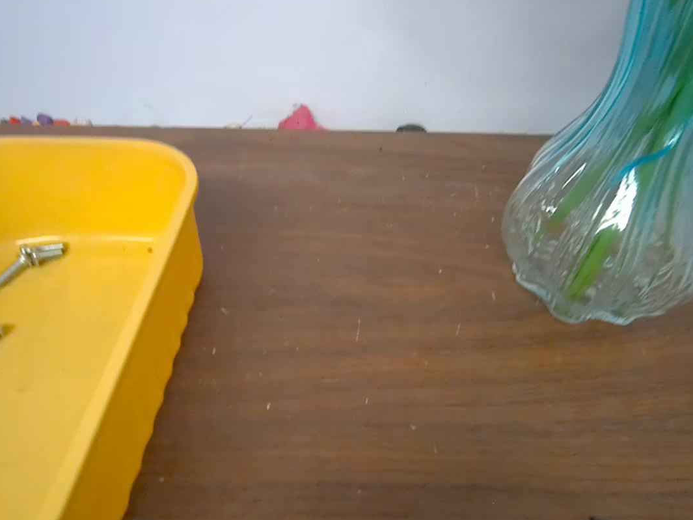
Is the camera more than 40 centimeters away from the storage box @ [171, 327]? No
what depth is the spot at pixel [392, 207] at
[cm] 34.7
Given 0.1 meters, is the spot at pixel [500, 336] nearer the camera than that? No
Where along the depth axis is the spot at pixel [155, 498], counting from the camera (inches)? 7.3
